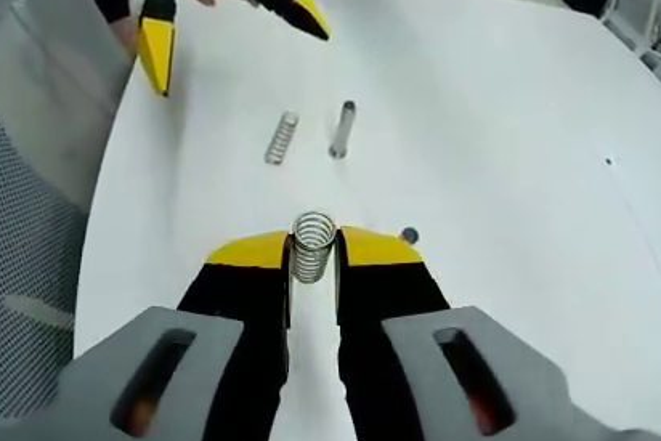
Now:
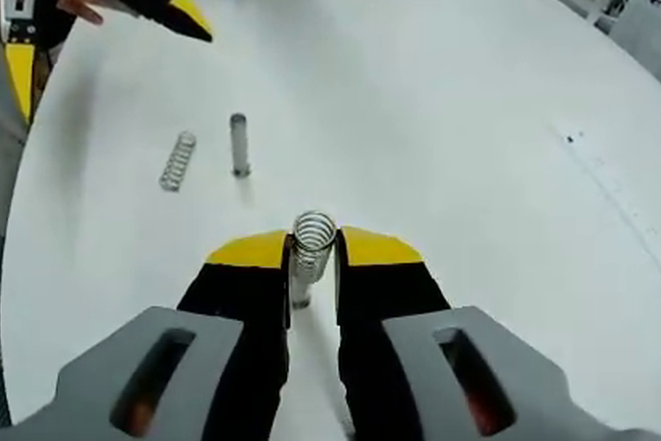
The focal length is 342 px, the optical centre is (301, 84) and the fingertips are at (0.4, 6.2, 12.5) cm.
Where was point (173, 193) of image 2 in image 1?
[275, 166]
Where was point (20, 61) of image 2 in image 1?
[156, 36]
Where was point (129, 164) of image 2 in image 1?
[234, 137]
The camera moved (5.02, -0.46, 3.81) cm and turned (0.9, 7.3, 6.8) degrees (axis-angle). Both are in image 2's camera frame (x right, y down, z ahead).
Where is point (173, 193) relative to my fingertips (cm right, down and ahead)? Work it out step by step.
Match in image 1: (275, 166)
Lens distortion: too large to triangulate
Depth by eye ≈ 23.9 cm
Right of the camera ≈ -9.8 cm
Down from the camera ≈ 8.3 cm
From the fingertips = (right, down, depth) - fingertips = (-9.8, 8.3, 23.9) - (0.4, 6.2, 12.5) = (-10.2, 2.1, 11.4) cm
If I closed now, would that point be between the fingertips? no
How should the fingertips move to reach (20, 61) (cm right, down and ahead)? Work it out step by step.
Match in image 1: (156, 36)
Lens distortion: too large to triangulate
Depth by eye ≈ 15.0 cm
Right of the camera ≈ -16.6 cm
Down from the camera ≈ -1.3 cm
From the fingertips = (right, down, depth) - fingertips = (-16.6, -1.3, 15.0) - (0.4, 6.2, 12.5) = (-17.0, -7.5, 2.5) cm
If I closed now, would that point be between the fingertips? no
